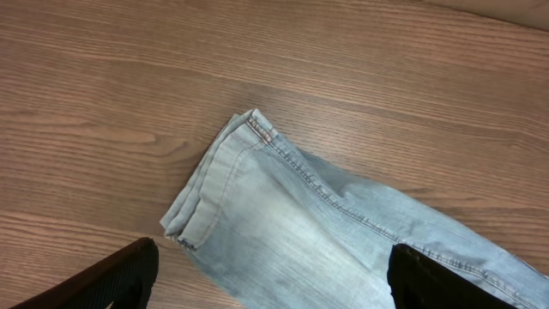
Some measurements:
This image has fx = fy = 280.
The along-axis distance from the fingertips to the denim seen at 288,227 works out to 20.1 centimeters.
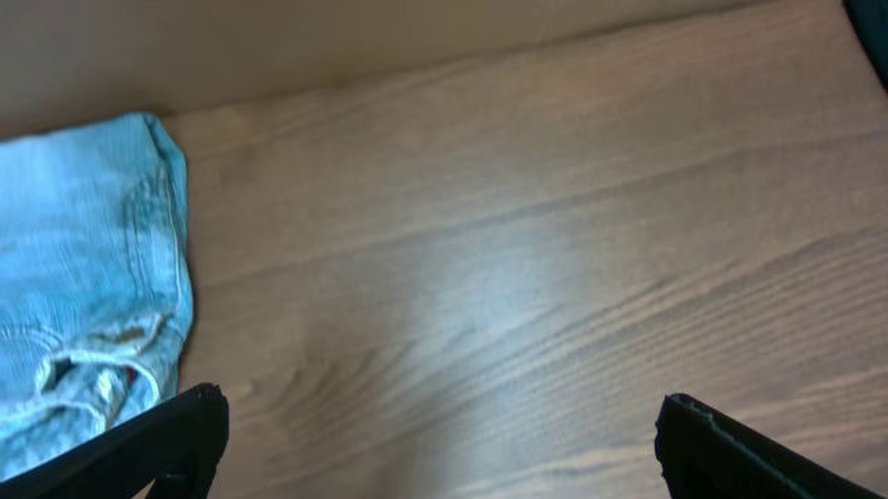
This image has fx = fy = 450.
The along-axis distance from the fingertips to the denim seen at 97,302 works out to 21.5 centimeters.
